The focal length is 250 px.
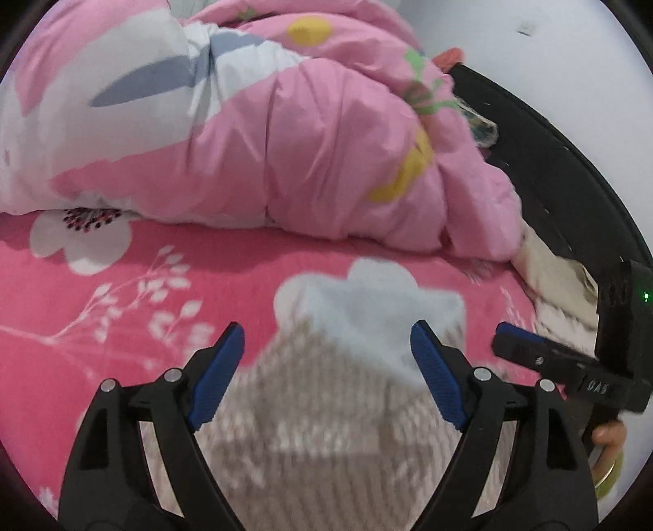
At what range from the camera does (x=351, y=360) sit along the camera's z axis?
15.6 cm

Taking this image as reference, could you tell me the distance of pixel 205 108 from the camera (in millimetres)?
150

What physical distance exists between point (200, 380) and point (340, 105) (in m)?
0.24

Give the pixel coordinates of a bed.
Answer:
[82,327]

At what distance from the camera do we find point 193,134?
15.3 cm

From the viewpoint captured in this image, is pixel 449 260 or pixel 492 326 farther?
pixel 449 260

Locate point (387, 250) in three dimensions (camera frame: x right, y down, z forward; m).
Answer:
(0.085, -0.013, 0.354)

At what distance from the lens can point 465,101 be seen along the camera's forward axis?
91.6 centimetres

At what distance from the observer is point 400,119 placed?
0.23 meters

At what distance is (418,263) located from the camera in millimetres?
364

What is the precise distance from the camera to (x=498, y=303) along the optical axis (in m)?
0.38

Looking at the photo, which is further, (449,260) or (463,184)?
(449,260)

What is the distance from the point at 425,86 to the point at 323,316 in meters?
0.29

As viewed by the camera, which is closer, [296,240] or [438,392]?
[438,392]

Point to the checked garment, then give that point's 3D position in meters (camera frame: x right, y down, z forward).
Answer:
(327, 441), at (-0.001, 0.145, 0.162)

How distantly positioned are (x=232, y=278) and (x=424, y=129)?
28.5 centimetres

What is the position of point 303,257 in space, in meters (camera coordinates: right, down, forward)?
(-0.030, -0.003, 0.296)

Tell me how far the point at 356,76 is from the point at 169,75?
185mm

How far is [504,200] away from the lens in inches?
18.22
